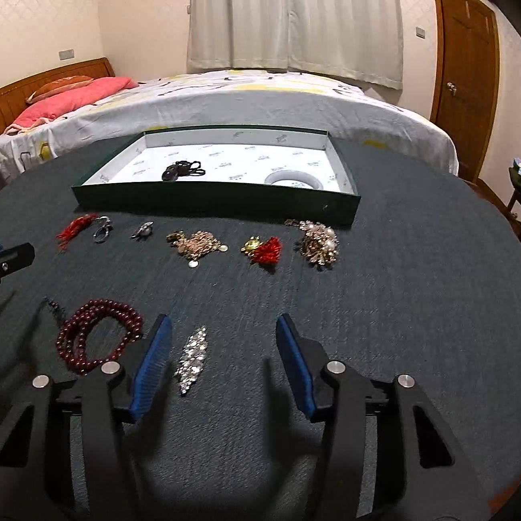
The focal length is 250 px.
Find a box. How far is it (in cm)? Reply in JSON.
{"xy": [263, 172], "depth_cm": 30.1}
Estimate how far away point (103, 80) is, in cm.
118.6
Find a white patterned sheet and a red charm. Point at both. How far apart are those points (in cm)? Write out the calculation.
White patterned sheet: at (221, 96), depth ≈ 52.3 cm
Red charm: at (267, 254), depth ≈ 18.7 cm
Gap in the image plane ≈ 40.4 cm
Depth gap = 52.3 - 18.7 = 33.6 cm
Distance = √(gap in the image plane² + depth gap²) = √(40.4² + 33.6²) = 52.5 cm
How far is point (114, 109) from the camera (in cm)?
60.7
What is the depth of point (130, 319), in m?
0.156
